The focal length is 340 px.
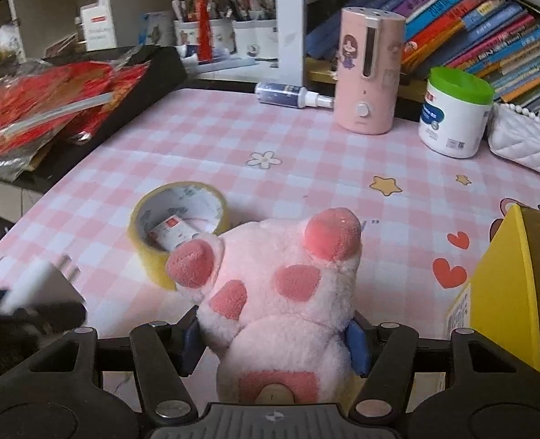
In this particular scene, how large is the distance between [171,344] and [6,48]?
1.271 m

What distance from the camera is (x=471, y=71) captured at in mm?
467

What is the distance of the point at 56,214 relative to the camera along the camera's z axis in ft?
1.119

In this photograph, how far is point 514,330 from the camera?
120mm

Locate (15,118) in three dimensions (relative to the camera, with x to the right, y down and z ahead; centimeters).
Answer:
(-43.1, -17.5, 44.4)

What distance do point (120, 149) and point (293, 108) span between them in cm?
26.2

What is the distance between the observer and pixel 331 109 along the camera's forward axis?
1.637 ft

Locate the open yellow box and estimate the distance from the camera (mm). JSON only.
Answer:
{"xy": [509, 286], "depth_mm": 141}

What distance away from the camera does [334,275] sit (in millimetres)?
115

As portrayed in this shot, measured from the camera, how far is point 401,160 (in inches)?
15.82

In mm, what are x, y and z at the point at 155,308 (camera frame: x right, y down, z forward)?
(-91, 71, 256)

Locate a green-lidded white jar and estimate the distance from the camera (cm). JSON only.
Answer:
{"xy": [456, 111], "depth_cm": 36.4}

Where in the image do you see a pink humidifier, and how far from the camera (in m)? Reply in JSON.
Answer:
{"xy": [369, 70], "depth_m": 0.380}

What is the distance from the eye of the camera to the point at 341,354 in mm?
107

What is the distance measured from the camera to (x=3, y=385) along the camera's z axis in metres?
0.050

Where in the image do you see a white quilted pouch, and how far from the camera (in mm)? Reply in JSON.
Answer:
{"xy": [527, 146], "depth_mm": 367}

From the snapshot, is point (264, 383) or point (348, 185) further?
point (348, 185)

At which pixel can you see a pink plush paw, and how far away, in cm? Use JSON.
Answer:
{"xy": [280, 290], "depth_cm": 11.4}

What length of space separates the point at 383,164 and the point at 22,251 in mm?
429

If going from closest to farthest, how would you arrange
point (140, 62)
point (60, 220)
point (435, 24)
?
point (60, 220) < point (435, 24) < point (140, 62)

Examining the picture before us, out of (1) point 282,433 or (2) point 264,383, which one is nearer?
(1) point 282,433

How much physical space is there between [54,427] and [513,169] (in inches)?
21.06

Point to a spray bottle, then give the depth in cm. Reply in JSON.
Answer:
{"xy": [289, 94], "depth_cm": 49.0}
